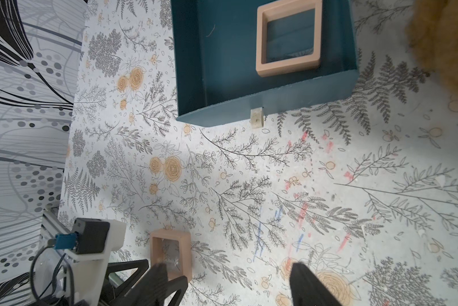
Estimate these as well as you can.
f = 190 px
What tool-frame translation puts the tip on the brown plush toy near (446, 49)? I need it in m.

0.154 to the right; 0.095 up; 0.094 forward

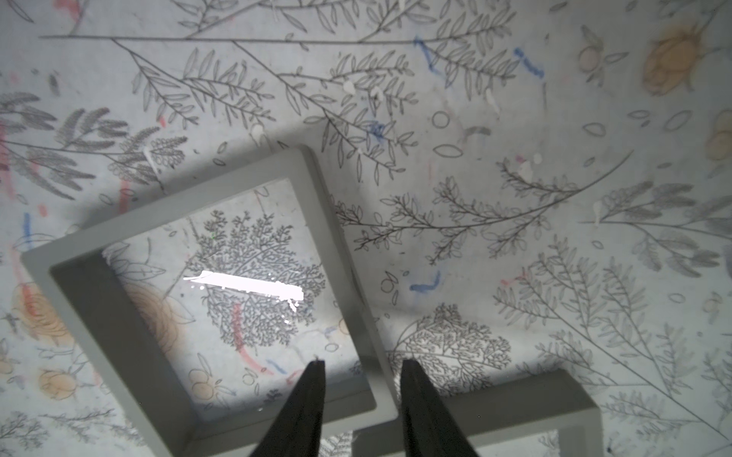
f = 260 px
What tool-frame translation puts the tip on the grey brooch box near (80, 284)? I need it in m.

0.111 to the left; 0.025 up; 0.017 forward

